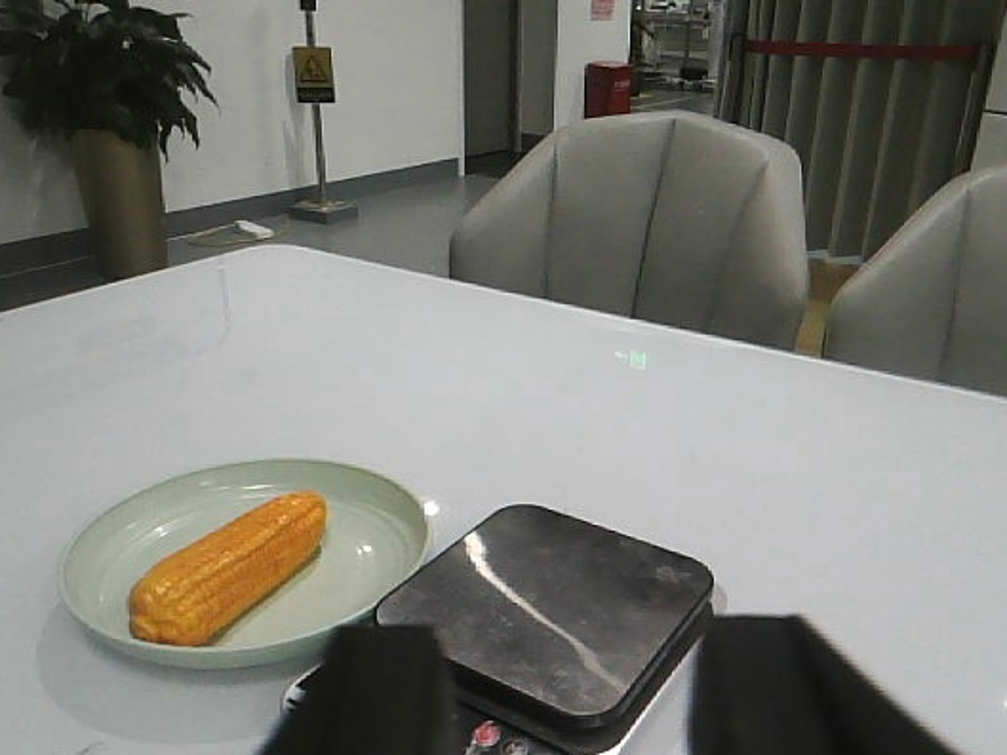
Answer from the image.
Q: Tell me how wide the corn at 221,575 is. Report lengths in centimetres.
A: roughly 4.4 cm
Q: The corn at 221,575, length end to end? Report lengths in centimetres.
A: roughly 12.9 cm
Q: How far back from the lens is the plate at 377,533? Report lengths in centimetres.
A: roughly 57.5 cm
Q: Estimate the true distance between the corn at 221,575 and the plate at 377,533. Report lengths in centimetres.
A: roughly 11.5 cm
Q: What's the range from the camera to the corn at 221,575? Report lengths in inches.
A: roughly 18.8 in
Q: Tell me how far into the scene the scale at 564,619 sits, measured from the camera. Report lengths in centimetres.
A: roughly 45.6 cm
